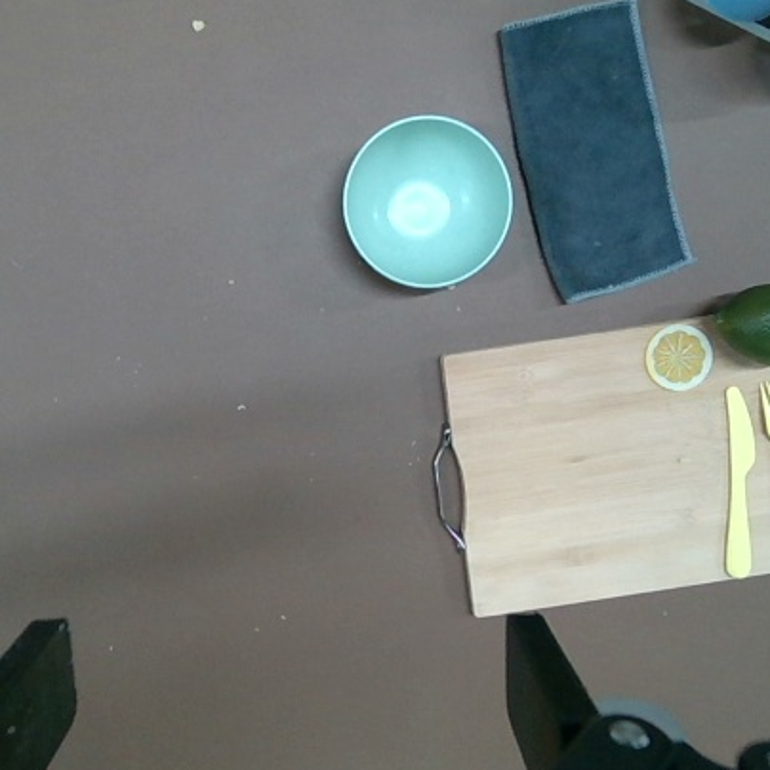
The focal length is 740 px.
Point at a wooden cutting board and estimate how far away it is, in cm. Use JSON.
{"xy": [595, 469], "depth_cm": 64.6}
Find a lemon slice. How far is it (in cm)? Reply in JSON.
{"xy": [681, 351], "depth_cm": 63.5}
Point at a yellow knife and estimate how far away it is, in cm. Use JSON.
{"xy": [736, 408], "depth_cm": 64.3}
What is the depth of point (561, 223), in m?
0.632
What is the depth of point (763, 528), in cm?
65.4
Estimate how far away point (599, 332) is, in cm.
64.6
